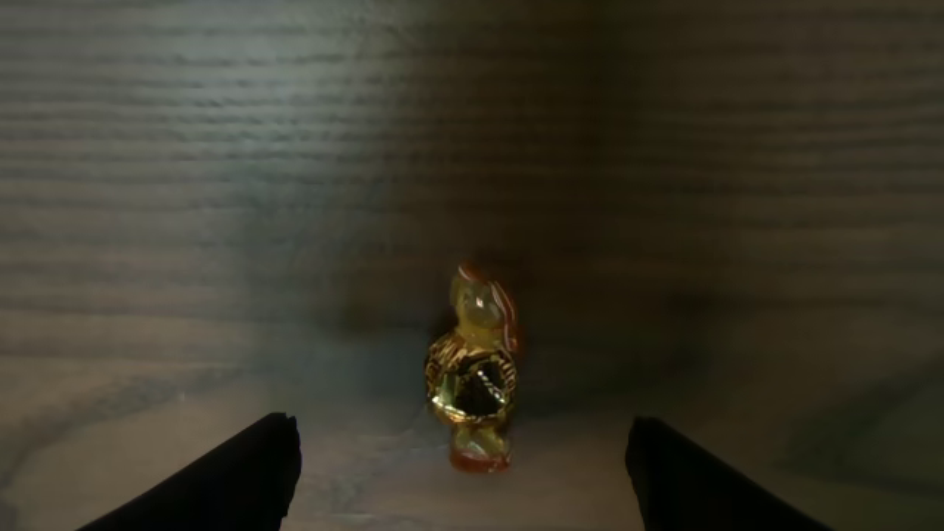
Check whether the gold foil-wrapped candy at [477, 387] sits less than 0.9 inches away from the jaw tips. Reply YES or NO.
YES

